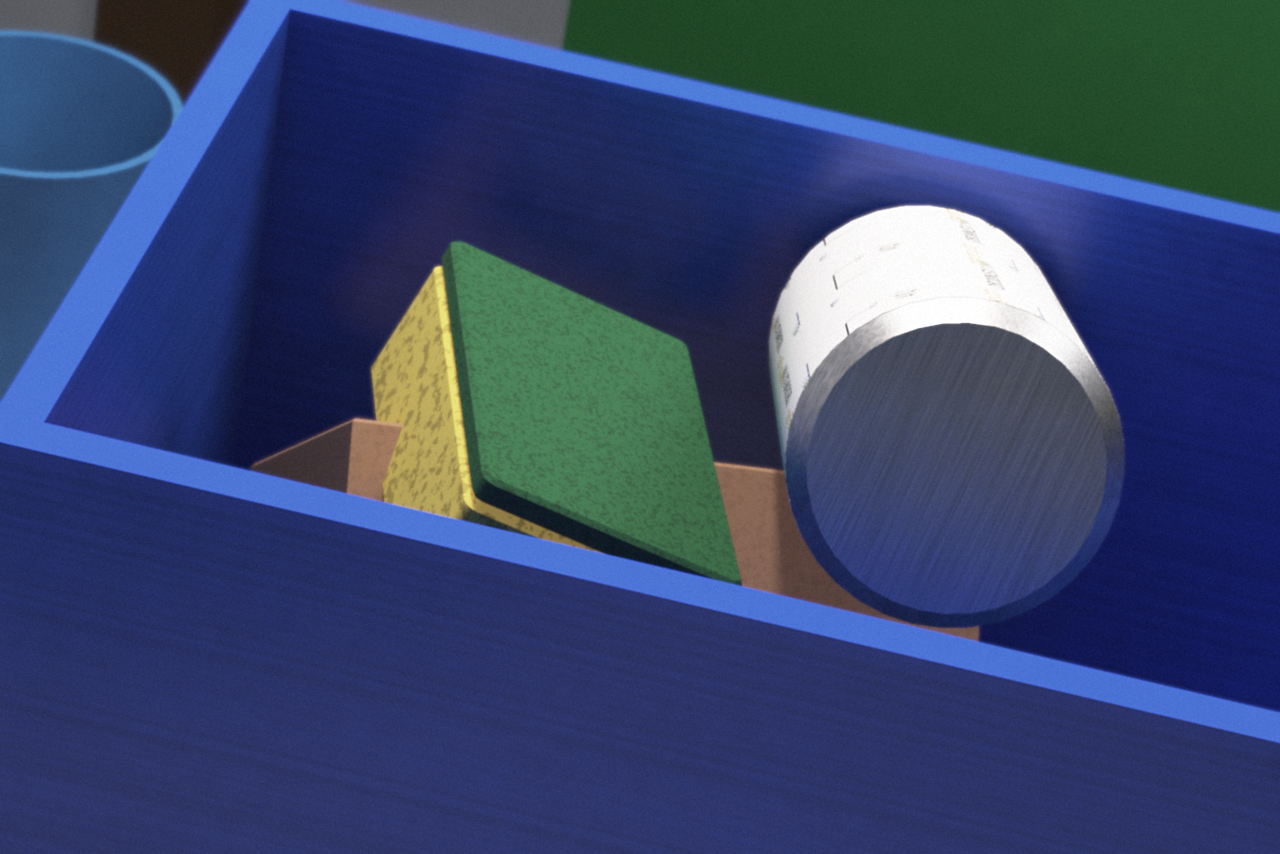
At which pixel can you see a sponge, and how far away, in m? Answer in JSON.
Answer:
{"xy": [550, 420], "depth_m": 0.755}

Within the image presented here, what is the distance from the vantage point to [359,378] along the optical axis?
0.881 m

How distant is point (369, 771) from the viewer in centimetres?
69.7

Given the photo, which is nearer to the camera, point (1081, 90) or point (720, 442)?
point (720, 442)

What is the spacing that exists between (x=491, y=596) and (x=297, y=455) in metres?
0.152

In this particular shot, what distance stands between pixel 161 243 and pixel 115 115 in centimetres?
34.0

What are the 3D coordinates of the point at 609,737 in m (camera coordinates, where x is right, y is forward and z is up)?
(-0.006, 0.683, -0.057)

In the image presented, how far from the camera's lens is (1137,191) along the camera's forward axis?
0.825 metres

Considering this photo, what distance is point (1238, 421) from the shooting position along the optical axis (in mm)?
846

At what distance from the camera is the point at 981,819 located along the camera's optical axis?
26.72 inches

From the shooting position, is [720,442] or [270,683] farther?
[720,442]

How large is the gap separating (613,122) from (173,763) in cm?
20.3

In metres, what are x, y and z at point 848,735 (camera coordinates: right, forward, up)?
(0.038, 0.674, -0.056)

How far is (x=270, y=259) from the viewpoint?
86.8 cm

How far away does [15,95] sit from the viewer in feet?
3.553

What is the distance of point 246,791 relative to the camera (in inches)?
27.75

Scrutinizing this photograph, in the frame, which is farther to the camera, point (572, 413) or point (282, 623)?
point (572, 413)
